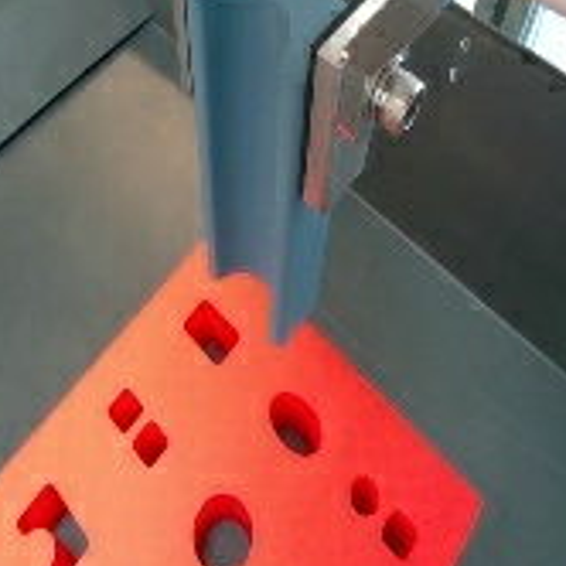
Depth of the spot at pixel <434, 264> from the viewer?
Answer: About 46 cm.
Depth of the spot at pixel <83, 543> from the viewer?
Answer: About 35 cm.
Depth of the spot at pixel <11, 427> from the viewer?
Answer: About 39 cm.
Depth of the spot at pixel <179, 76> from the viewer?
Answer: About 53 cm.
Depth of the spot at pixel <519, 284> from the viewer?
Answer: About 41 cm.
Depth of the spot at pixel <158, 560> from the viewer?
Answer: About 31 cm.
